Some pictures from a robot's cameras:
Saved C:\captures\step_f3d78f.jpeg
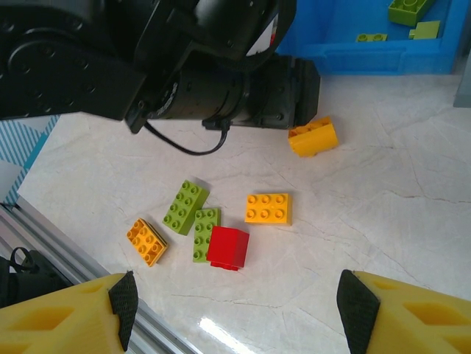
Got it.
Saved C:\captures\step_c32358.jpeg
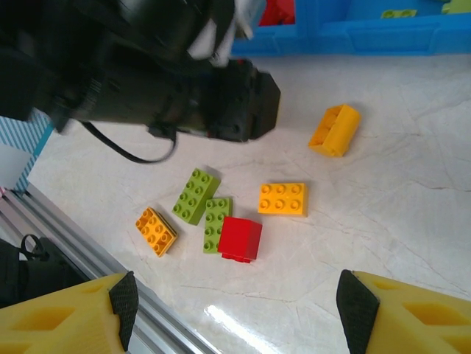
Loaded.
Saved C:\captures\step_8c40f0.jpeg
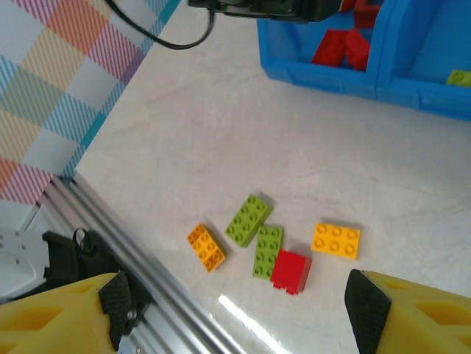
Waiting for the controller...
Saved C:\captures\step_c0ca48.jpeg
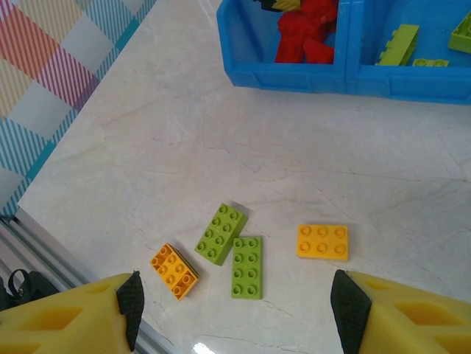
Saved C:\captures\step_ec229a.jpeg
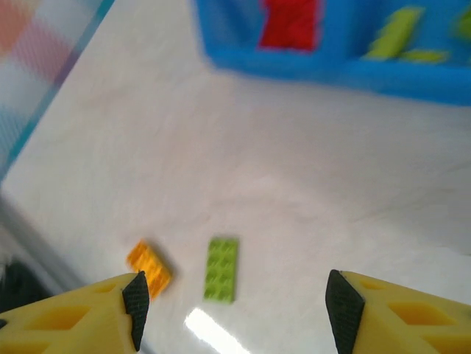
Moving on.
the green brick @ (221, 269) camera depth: 299 millimetres.
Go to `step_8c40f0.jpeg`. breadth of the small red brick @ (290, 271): 36 millimetres.
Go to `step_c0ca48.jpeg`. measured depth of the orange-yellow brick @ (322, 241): 278 millimetres.
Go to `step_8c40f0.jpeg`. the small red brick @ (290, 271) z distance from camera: 316 millimetres.
